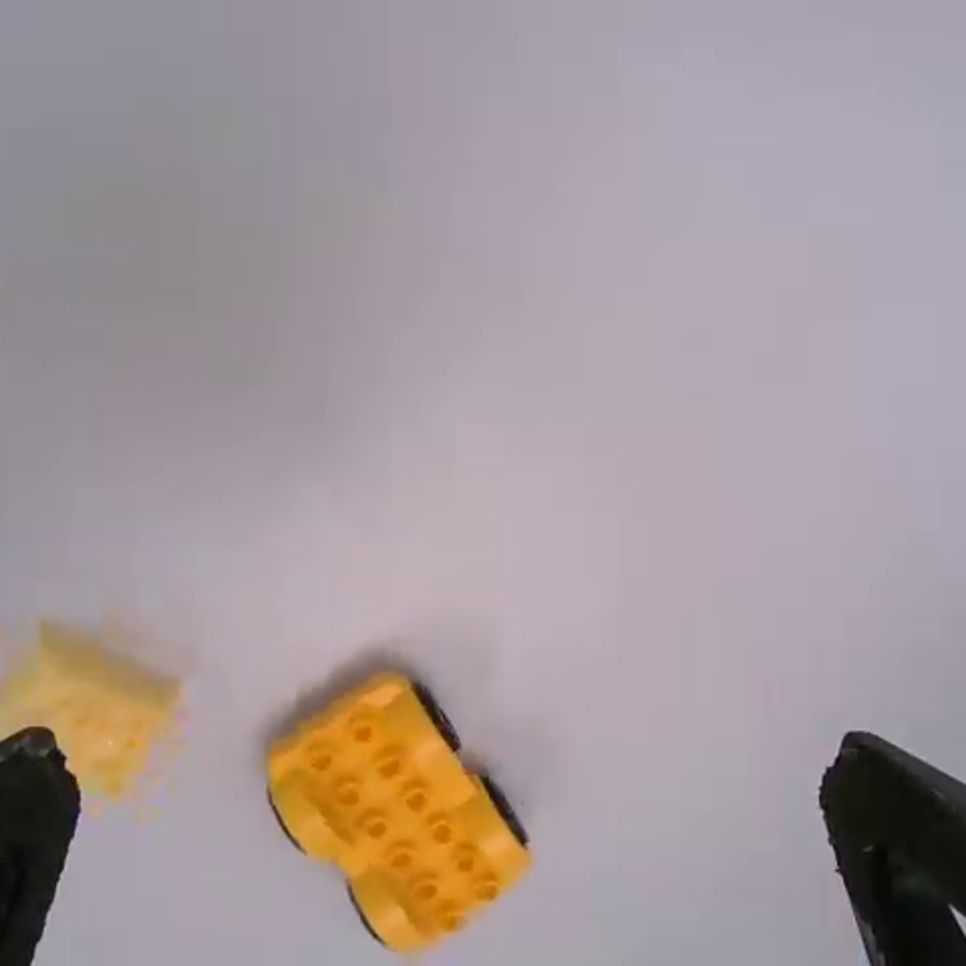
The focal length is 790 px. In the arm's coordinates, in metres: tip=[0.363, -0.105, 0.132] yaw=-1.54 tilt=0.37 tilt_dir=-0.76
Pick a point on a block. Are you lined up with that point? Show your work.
Block: pixel (373, 789)
Where the gripper would land: (308, 503)
Gap right in the image ≈ 0.014 m
Gap up in the image ≈ -0.089 m
Image right, in the arm's axes = (cos(yaw), sin(yaw)) = (cos(-1.54), sin(-1.54)) = (0.031, -1.000)
Image up, in the arm's axes = (-sin(yaw), cos(yaw)) = (1.000, 0.031)
Move = gap right × image right + gap up × image up = 0.014 × (0.031, -1.000) + (-0.089) × (1.000, 0.031) = (-0.089, -0.017) m
Goal = tip + move = (0.363, -0.105) + (-0.089, -0.017) = (0.274, -0.122) m
Length of the move = √((-0.089)² + (-0.017)²) = 0.091 m
Lined up (within 0.02 m)? 0.091 ≥ 0.02, so no
